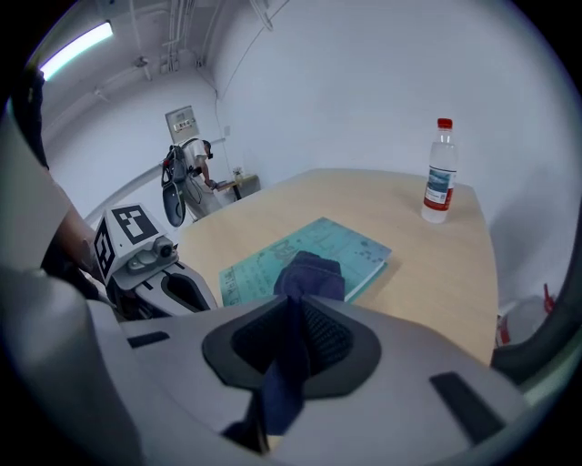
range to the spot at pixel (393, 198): 38.4 centimeters.
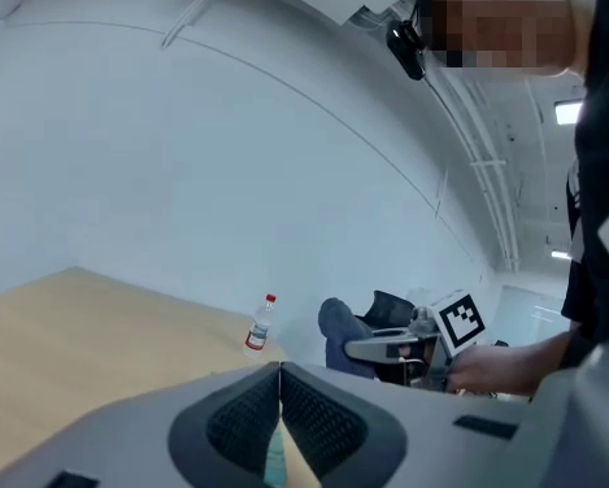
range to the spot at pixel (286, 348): 114.2 centimeters.
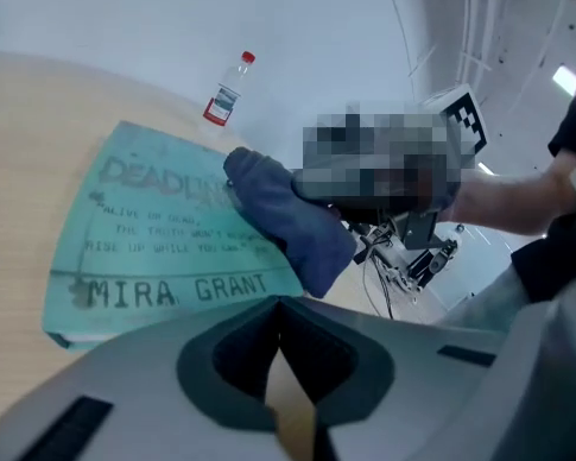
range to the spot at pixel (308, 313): 8.8 centimeters.
